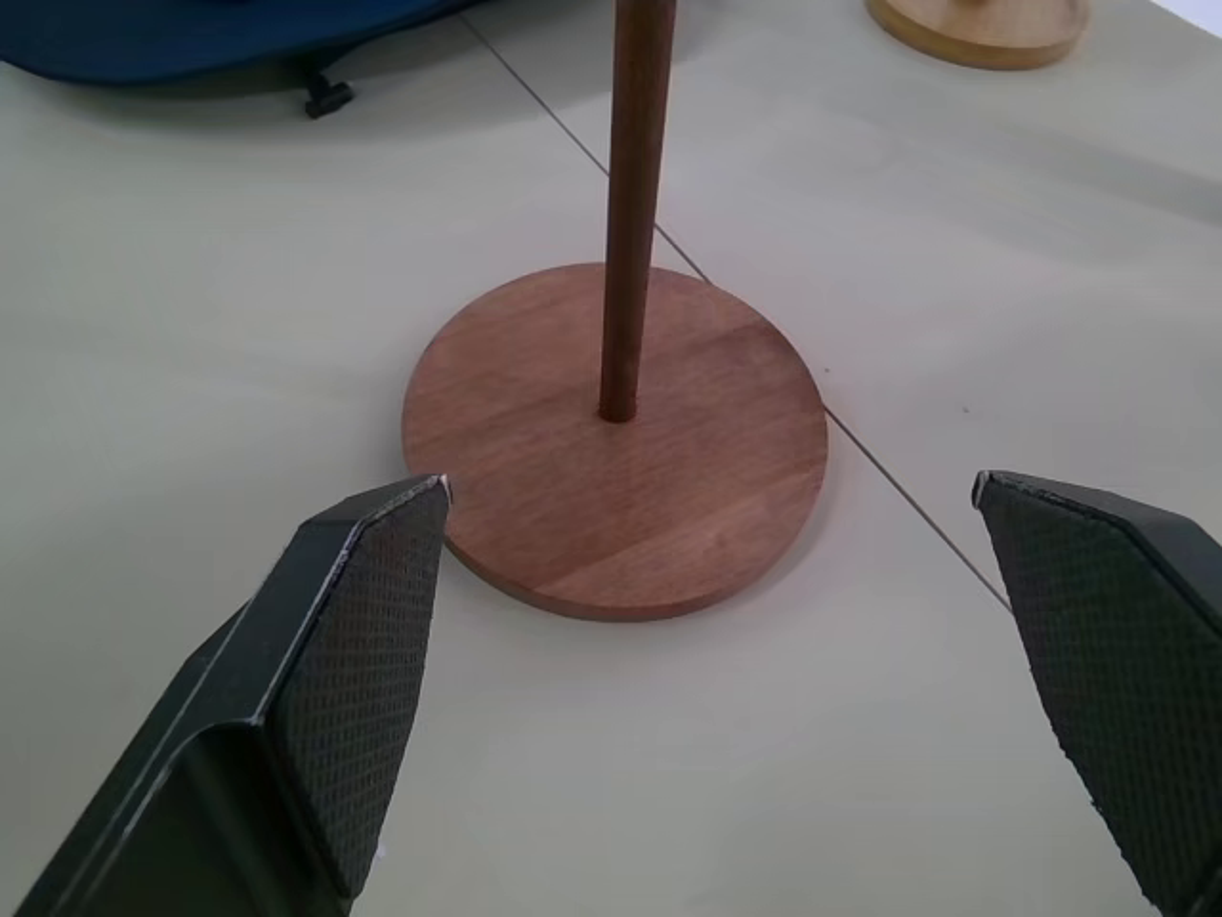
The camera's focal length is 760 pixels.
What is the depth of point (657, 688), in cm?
20.4
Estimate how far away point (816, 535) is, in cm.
23.5
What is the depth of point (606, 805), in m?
0.185
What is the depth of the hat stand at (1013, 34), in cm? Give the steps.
True size ≈ 10.1 cm
Edges: (894, 34), (1079, 34)
Size in the image = 1079 - 894 = 185 px
Depth = focal length · true size / size in the image = 760 · 10.1 / 185 = 41.5 cm
